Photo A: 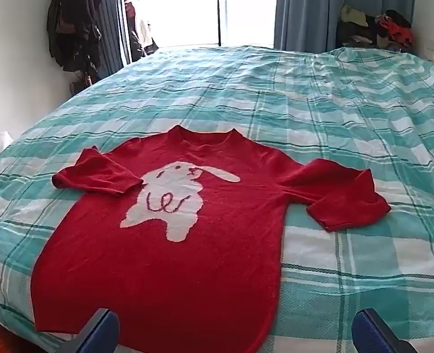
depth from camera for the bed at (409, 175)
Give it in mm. 502 millimetres
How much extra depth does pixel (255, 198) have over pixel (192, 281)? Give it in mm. 134 millimetres
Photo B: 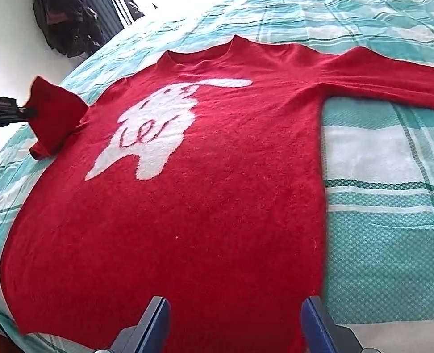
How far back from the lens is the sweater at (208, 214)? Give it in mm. 188 millimetres
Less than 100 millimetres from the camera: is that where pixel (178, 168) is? nope
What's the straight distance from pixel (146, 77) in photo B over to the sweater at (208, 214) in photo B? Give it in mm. 375 millimetres
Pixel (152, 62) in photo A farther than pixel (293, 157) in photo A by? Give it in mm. 899 millimetres
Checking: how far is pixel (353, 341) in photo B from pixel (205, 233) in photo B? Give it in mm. 122 millimetres
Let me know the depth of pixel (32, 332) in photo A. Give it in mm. 295 millimetres
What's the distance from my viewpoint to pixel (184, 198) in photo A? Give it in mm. 450 millimetres
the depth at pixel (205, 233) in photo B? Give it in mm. 179 millimetres
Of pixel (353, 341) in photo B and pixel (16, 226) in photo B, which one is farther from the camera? pixel (16, 226) in photo B
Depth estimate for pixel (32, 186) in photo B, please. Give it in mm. 330 millimetres
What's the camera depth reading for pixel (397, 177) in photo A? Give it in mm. 494 millimetres
